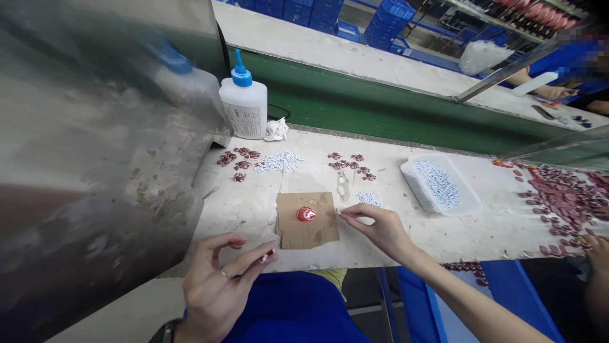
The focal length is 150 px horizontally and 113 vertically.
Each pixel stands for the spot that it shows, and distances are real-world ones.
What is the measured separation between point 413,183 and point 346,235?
267 mm

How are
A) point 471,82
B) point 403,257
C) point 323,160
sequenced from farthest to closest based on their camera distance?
point 471,82
point 323,160
point 403,257

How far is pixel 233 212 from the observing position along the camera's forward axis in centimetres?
28.8

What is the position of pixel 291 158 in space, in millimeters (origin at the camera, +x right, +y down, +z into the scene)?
(-24, -45, 362)

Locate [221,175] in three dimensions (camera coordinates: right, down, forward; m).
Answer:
(-0.168, 0.008, 0.310)

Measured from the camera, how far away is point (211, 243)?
6.31 inches

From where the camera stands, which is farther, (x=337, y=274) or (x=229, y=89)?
(x=337, y=274)

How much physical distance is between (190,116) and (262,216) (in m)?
0.242

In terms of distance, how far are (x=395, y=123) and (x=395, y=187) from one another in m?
0.319

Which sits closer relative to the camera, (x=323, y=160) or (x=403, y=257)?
(x=403, y=257)

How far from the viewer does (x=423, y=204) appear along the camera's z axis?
0.389m

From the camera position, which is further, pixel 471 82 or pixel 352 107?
pixel 471 82

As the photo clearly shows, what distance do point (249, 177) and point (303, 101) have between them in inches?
14.56

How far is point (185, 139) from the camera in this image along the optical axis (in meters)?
0.174

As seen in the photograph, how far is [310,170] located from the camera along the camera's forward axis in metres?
0.368

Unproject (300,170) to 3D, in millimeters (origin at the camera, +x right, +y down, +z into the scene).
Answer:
(-1, -7, 359)

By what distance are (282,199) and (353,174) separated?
0.678 feet

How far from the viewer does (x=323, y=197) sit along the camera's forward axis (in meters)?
0.339

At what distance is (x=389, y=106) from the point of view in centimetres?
56.7

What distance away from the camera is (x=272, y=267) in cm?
26.6

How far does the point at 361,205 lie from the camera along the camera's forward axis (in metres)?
0.271

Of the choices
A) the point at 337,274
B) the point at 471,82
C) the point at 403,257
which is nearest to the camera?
the point at 403,257

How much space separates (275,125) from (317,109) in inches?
8.14
